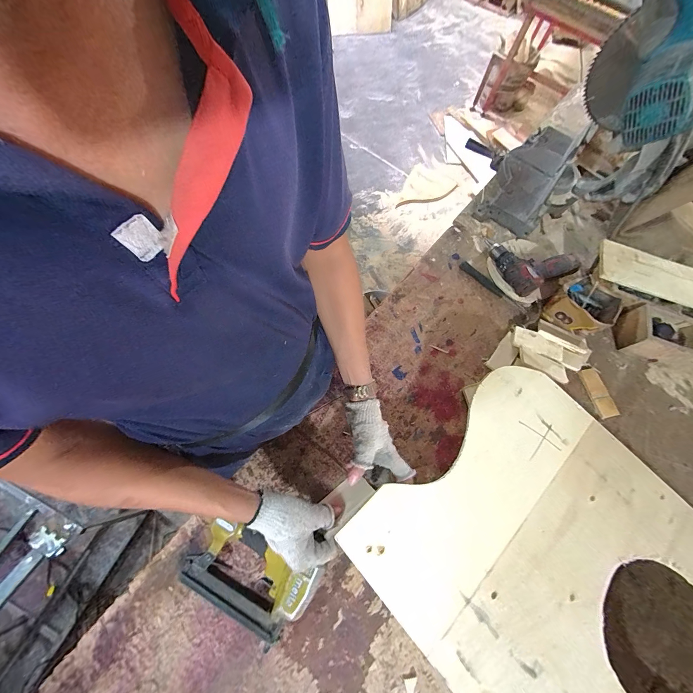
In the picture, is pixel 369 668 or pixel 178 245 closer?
pixel 178 245

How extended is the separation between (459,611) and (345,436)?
12.03 inches

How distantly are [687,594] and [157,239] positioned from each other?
904 mm

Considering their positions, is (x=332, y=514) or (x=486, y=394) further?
(x=486, y=394)

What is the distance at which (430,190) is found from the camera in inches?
72.74

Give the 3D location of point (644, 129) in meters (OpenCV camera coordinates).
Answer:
(0.560, -0.408, 0.550)

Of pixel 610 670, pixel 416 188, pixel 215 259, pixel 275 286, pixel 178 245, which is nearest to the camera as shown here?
pixel 178 245

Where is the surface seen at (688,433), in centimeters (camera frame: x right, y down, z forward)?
(71.2, 18.1, 60.7)

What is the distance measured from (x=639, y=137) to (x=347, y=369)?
70.9 centimetres

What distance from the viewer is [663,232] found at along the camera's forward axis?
719mm

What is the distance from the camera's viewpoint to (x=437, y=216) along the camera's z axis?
178.6 centimetres

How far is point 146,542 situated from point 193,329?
127.4 cm

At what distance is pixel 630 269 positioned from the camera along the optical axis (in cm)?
69.9

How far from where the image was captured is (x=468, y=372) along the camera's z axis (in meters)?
0.654

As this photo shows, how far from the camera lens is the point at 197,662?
0.447 m

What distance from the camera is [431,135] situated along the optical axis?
197.4cm

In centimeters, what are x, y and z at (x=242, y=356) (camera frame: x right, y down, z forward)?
(-10.7, 1.0, 30.0)

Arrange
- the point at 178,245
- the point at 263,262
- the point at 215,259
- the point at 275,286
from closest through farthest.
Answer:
the point at 178,245 < the point at 215,259 < the point at 263,262 < the point at 275,286

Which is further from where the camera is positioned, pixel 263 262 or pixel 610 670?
pixel 610 670

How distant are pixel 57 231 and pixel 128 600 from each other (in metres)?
0.605

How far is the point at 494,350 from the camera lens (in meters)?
0.679

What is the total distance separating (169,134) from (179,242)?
0.177 feet

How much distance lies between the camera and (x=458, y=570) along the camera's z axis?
416 mm
